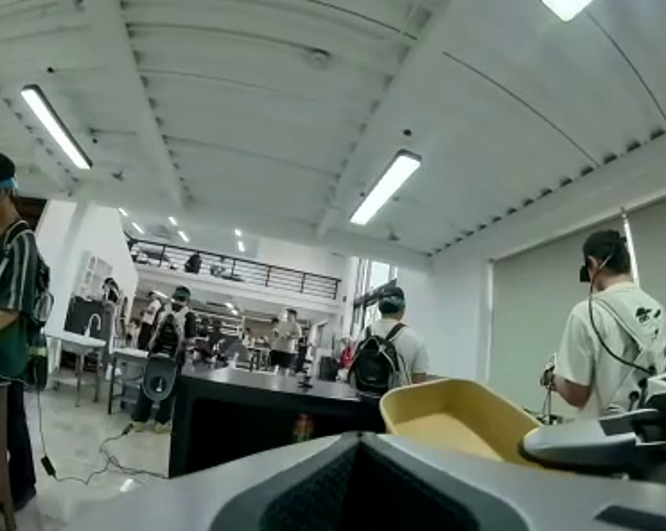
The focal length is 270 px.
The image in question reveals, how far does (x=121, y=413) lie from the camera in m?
2.429

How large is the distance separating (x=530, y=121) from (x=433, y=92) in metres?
0.748

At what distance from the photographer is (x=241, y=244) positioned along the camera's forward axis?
5.255m

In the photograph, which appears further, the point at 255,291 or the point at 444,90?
the point at 255,291

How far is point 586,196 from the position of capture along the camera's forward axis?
187.6cm

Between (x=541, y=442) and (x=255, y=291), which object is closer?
(x=541, y=442)

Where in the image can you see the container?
(460, 418)

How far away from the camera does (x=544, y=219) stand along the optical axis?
7.590ft

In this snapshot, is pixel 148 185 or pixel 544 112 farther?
pixel 148 185

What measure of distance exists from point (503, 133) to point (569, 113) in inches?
20.23

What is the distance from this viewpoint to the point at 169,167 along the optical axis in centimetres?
271.8

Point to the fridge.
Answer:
(254, 415)

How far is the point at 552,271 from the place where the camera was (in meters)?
2.319

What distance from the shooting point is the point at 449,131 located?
6.308 ft

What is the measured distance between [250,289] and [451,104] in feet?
14.538

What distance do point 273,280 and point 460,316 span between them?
11.218ft

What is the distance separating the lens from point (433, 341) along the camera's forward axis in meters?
3.655

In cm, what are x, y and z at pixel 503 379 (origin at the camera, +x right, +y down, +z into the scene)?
(194.3, 126.0, 255.4)

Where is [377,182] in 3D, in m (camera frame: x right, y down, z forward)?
(0.359, -0.689, 2.180)
